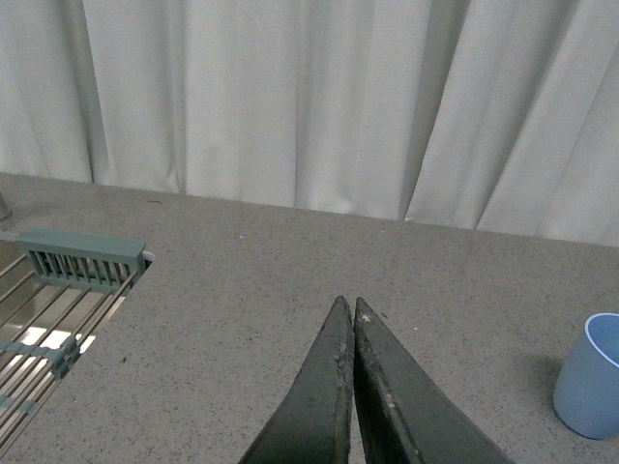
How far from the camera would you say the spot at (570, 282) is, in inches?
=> About 22.0 inches from the camera.
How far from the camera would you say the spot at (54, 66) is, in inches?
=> About 24.4 inches from the camera.
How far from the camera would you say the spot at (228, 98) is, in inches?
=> About 24.3 inches from the camera.
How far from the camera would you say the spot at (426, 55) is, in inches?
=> About 21.8 inches from the camera.
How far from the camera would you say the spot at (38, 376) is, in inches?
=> About 16.0 inches from the camera.
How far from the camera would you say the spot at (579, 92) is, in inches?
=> About 20.6 inches from the camera.
